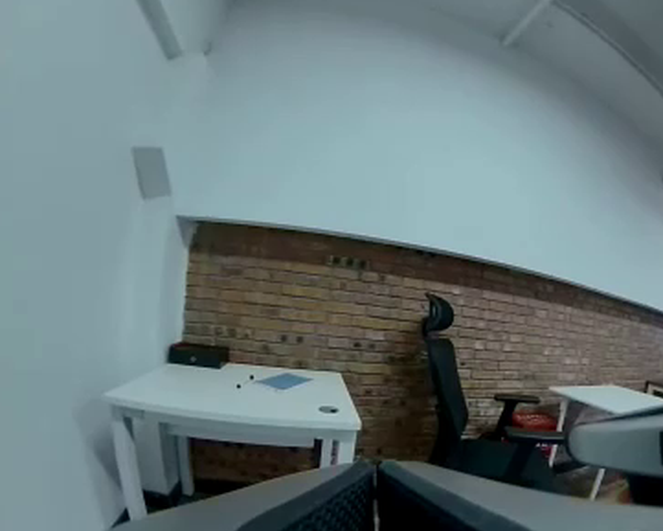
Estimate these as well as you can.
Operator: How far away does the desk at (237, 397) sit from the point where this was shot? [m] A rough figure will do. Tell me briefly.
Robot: The z-distance from the camera to the desk at (237, 397) is 0.83 m.
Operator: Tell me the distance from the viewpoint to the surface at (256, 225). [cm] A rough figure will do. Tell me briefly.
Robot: The camera is separated from the surface at (256, 225) by 131 cm.
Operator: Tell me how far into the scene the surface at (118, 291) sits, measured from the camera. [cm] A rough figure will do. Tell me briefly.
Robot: The depth of the surface at (118, 291) is 103 cm.
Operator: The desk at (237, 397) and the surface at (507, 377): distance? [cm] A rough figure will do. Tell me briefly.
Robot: Measured point to point, the desk at (237, 397) and the surface at (507, 377) are 152 cm apart.
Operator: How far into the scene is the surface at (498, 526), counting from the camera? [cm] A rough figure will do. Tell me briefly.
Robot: The surface at (498, 526) lies at roughly 4 cm from the camera.
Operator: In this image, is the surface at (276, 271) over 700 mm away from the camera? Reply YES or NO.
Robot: YES.
